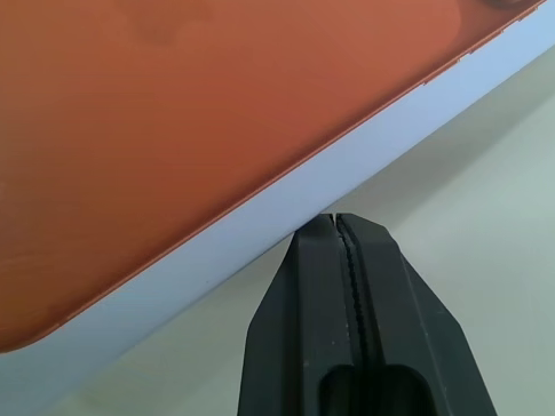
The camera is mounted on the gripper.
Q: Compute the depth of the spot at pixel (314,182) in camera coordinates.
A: 8.4 centimeters
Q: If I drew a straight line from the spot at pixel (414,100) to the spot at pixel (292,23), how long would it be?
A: 3.0 centimeters
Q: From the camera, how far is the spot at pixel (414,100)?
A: 8.9 centimeters
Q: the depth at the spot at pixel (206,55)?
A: 9.1 centimeters
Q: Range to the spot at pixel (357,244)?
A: 8.1 centimeters
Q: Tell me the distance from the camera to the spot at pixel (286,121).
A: 9.4 centimeters
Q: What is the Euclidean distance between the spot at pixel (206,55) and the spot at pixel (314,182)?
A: 3.4 centimeters
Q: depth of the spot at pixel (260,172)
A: 9.2 centimeters
